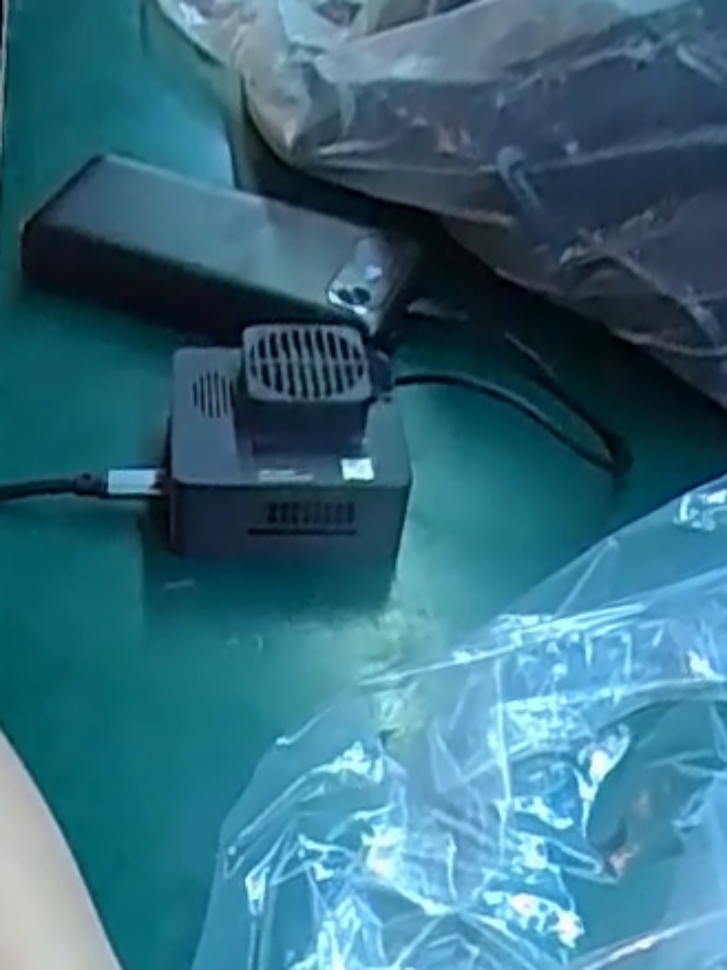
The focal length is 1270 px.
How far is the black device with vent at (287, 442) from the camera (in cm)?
42.5
